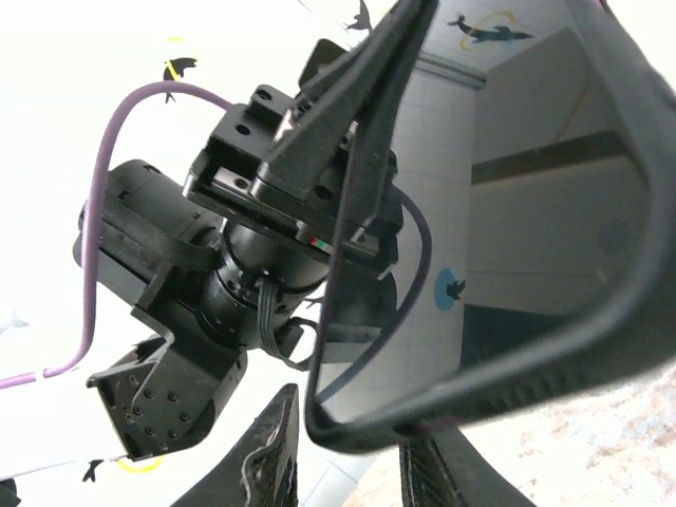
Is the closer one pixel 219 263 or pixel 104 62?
pixel 219 263

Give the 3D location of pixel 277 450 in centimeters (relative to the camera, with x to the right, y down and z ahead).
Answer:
(-1.1, 3.3, 6.9)

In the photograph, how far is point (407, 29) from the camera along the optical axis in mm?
130

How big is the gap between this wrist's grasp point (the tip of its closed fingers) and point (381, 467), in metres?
0.587

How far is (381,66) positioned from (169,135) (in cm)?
65.2

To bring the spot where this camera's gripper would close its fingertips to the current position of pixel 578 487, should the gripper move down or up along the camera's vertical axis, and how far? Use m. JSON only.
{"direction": "down", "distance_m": 0.156}

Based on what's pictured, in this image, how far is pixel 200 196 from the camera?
0.159 meters

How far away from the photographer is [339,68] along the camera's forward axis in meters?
0.163

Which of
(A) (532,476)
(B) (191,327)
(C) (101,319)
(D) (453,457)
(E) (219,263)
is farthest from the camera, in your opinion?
(C) (101,319)

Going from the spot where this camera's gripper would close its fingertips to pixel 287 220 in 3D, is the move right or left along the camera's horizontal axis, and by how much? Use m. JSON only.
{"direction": "left", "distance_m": 0.023}

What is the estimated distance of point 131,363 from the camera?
24.9cm

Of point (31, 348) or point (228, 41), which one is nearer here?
point (31, 348)

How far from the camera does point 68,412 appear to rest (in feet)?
0.816

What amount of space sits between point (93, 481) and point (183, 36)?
2.413ft

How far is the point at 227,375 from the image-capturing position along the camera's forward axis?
0.781 feet

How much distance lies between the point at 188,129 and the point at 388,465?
24.56 inches

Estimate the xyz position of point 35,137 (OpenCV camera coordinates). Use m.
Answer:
(-0.487, -0.185, 0.649)

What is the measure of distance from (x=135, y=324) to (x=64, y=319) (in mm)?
118

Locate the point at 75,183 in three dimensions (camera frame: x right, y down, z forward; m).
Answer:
(-0.426, -0.113, 0.655)

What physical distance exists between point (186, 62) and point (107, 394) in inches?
25.34

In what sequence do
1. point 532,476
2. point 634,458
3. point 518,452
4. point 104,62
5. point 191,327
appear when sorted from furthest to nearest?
point 104,62, point 518,452, point 532,476, point 634,458, point 191,327

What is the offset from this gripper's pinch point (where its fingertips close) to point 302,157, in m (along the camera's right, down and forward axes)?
(-0.016, -0.069, 0.052)

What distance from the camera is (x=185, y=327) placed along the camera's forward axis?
0.776 feet

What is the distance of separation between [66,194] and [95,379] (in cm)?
53.2

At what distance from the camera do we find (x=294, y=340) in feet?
0.822

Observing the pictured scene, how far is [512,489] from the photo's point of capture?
54 mm

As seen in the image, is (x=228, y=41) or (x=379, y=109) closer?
(x=379, y=109)
